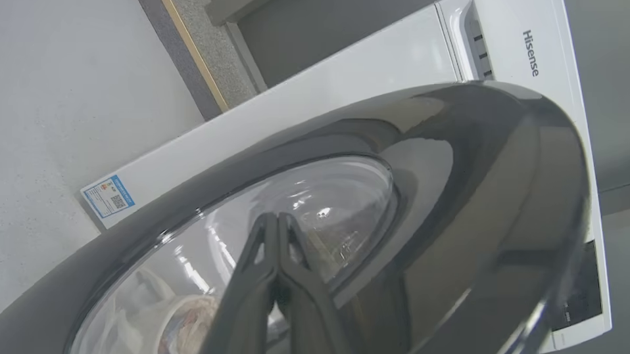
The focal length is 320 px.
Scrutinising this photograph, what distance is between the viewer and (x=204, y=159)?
517 millimetres

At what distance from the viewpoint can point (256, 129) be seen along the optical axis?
0.494 m

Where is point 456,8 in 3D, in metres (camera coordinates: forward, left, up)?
(0.442, -0.179, 0.215)

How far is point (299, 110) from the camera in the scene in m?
0.483

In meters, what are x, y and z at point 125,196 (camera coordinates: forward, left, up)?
(0.559, 0.344, -0.035)

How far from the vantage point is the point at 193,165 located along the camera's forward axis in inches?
20.59

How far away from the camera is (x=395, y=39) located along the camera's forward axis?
454mm

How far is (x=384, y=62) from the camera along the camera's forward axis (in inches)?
18.17

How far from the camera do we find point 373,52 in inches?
18.04

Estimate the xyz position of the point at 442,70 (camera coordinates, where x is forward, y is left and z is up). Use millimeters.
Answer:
(461, -171, 142)

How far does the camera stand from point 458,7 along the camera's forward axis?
17.39 inches

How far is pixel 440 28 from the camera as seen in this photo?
0.448 m
